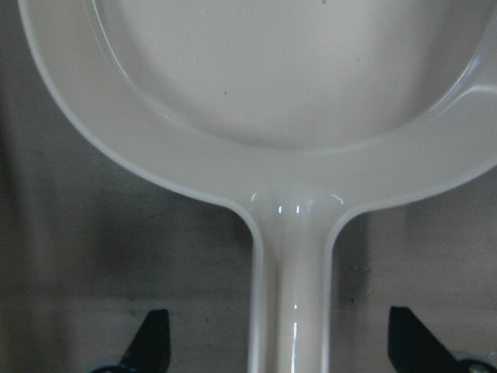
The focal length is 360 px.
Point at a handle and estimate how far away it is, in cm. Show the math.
Position in the image: (299, 224)
Edges: (252, 281), (330, 282)
Size in the image = sqrt((330 - 252)^2 + (282 - 281)^2) = 78 px
True size ≈ 3.0 cm
Depth = focal length * true size / size in the image = 360 * 3.0 / 78 = 13.8 cm
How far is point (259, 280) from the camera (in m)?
0.134
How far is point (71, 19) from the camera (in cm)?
16.4
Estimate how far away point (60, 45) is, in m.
0.149
